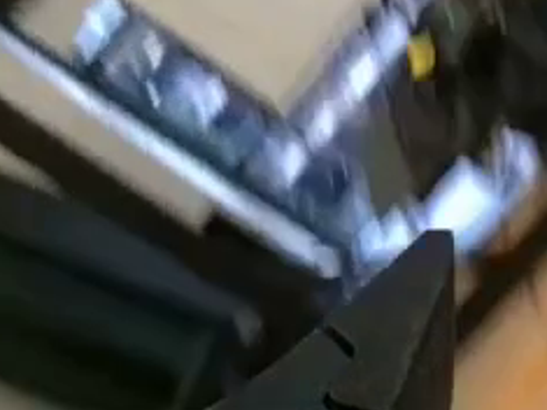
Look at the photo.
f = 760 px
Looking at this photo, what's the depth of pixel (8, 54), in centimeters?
Roughly 314.4 centimeters from the viewpoint.
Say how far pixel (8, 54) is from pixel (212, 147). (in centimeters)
Best guess: 83.1 centimeters.
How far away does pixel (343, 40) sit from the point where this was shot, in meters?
Pixel (343, 40) sits about 3.039 meters away.
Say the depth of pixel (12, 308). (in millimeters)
2332 millimeters.
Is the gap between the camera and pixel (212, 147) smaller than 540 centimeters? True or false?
true
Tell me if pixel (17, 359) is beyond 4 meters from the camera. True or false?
false
